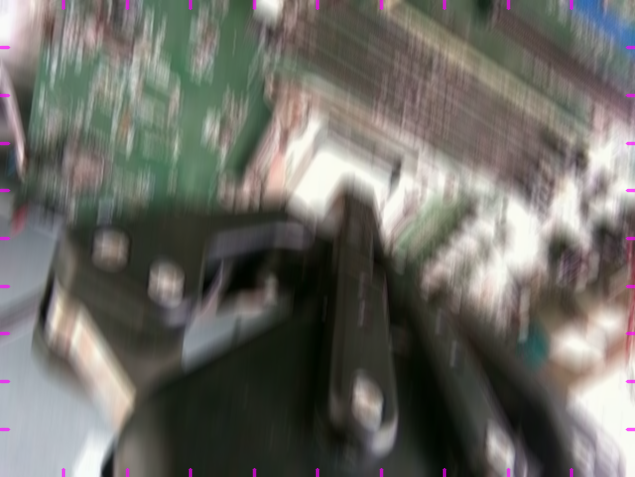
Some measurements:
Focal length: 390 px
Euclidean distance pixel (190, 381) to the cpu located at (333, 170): 13.4 cm.
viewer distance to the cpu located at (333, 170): 18.1 cm.
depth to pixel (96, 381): 6.8 cm.
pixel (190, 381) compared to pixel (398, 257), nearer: Pixel (190, 381).
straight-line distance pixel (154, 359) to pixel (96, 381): 1.1 cm.
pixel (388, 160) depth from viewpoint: 18.3 cm.
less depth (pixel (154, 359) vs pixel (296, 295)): Pixel (154, 359).
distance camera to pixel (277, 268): 11.1 cm.
